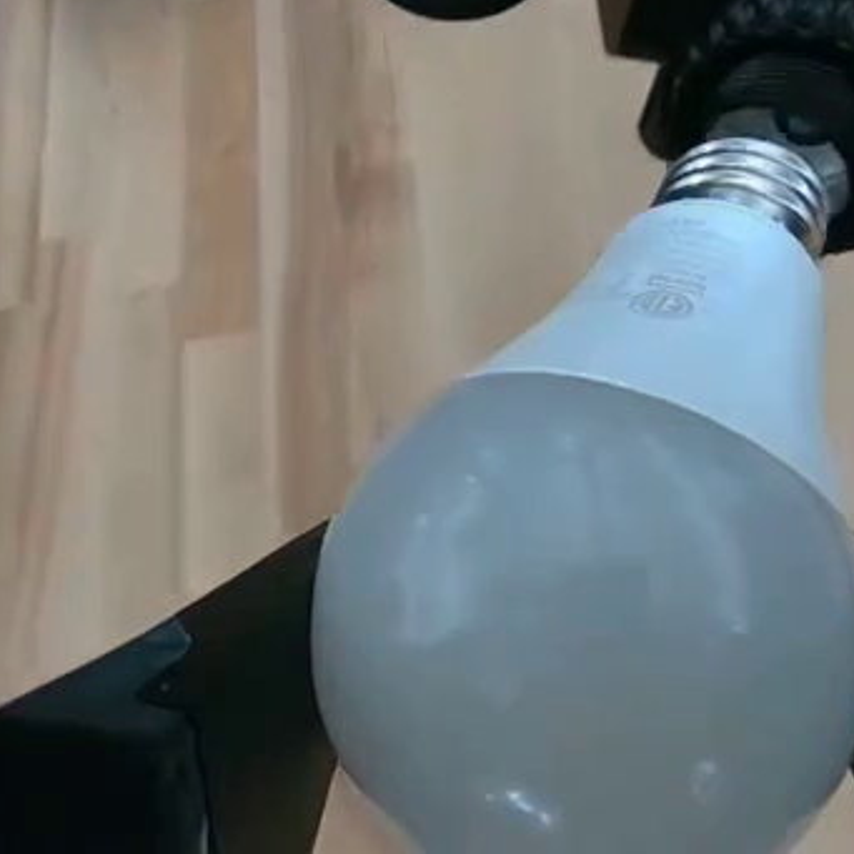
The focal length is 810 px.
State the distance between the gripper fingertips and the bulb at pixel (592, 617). Something like 3.8 cm.
